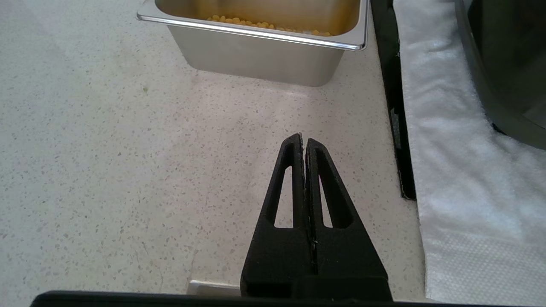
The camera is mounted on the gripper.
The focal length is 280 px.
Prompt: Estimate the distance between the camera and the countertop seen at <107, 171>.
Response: 28.6 cm.

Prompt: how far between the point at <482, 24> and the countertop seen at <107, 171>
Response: 42.8 cm.

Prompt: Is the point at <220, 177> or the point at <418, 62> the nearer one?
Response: The point at <220, 177>.

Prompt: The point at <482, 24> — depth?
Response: 29.7 cm.

